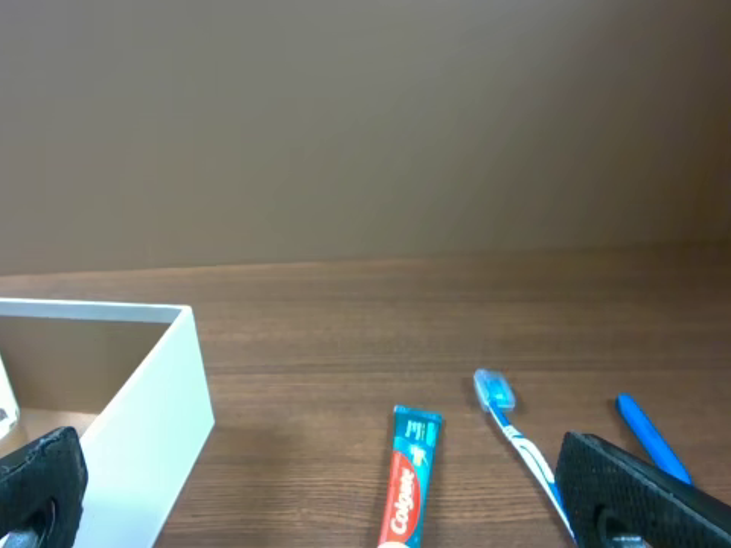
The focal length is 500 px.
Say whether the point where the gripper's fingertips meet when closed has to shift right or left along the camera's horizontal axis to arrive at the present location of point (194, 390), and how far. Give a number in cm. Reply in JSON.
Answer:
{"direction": "left", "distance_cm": 11.0}

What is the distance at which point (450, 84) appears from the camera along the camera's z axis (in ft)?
1.79

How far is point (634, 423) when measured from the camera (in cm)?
35.5

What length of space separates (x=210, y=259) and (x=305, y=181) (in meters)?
0.16

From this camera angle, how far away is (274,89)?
0.53 metres

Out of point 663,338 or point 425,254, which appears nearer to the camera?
point 663,338

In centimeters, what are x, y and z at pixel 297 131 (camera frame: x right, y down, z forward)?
(-7.7, -16.1, 55.5)

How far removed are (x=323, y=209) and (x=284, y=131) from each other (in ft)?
0.34

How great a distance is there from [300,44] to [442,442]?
0.41 metres

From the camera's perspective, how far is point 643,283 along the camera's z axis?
22.13 inches

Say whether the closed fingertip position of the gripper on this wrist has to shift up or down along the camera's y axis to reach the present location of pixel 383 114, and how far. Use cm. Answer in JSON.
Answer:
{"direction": "up", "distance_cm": 21.3}

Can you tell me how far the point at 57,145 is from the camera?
0.54 metres

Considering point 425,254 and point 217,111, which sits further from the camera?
point 425,254

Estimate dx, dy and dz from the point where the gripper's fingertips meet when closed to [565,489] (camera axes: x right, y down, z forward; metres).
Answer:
(0.044, 0.007, 0.002)

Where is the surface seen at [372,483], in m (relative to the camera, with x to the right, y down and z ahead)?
(0.004, 0.134, 0.317)

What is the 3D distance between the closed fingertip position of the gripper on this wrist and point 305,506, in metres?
0.23

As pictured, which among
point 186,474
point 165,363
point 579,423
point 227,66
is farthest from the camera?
point 227,66

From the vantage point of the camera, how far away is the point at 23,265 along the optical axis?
1.972 feet

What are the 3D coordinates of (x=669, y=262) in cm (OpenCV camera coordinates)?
(36.2, -1.4, 61.1)

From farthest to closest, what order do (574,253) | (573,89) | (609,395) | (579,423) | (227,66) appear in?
(574,253) → (573,89) → (227,66) → (609,395) → (579,423)

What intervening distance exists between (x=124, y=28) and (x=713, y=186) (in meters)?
0.70

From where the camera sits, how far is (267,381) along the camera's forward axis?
41.1cm

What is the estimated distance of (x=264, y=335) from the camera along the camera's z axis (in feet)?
1.56

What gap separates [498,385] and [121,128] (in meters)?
0.47

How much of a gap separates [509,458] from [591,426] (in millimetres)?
72

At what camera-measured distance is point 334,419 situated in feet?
1.21

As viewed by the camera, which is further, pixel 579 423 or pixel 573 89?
pixel 573 89
